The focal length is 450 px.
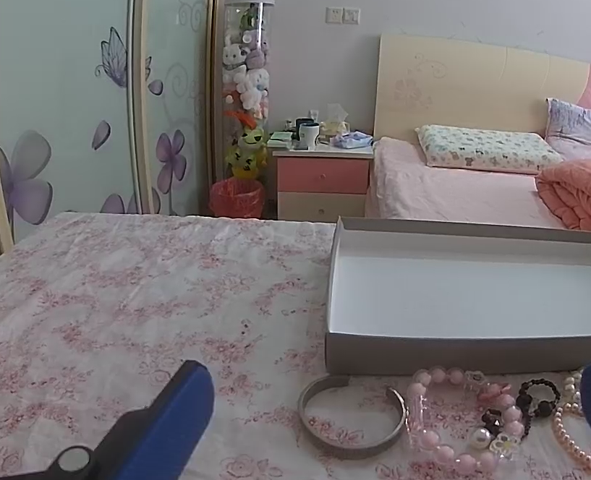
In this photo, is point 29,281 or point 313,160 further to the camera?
point 313,160

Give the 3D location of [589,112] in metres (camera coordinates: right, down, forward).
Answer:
(1.559, -0.717, 1.954)

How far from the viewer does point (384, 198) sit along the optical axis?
162.7 centimetres

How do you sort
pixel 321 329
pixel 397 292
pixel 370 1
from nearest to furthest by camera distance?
pixel 321 329 < pixel 397 292 < pixel 370 1

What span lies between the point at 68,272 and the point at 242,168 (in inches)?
74.09

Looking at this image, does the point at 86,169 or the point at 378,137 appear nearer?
the point at 86,169

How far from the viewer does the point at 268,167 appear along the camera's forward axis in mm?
2239

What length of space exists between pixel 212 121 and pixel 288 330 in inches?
88.11

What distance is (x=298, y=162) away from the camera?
6.860 feet

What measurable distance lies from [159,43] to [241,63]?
0.542m

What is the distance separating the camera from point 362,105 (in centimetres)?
229.6

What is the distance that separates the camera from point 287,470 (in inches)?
8.95

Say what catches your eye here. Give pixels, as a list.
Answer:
- flat silver cuff bracelet (350,423)

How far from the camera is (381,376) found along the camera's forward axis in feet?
0.978

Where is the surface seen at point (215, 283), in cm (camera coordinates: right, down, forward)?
(-7.7, 4.0, 42.2)

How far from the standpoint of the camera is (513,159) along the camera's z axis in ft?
5.854

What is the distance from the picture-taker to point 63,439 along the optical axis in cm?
24.0

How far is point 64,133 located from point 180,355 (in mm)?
1079
